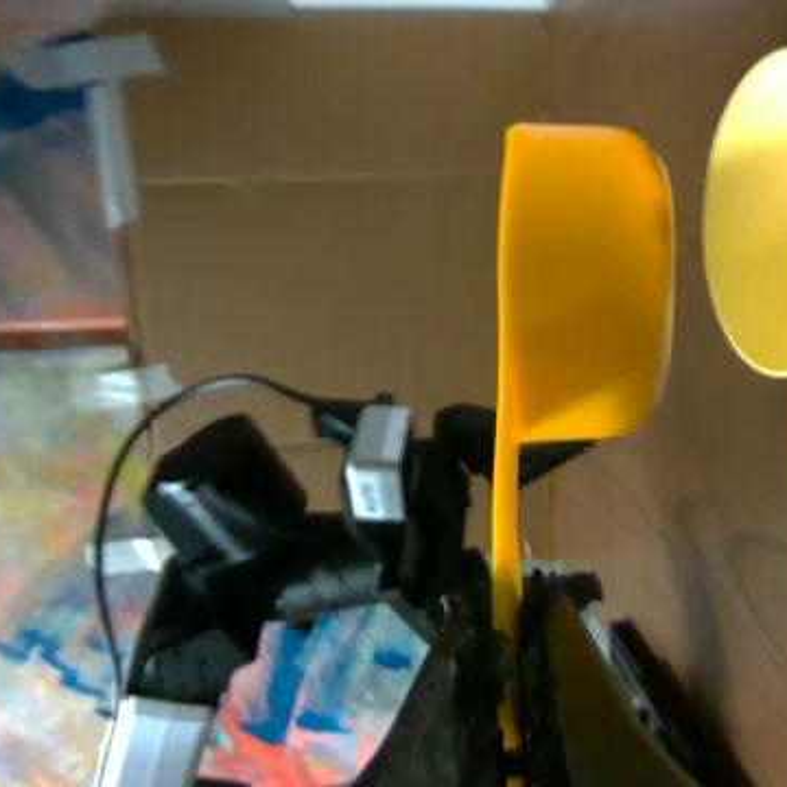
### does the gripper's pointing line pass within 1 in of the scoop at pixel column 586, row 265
no

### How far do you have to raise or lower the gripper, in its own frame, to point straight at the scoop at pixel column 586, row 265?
up by 1.7 in

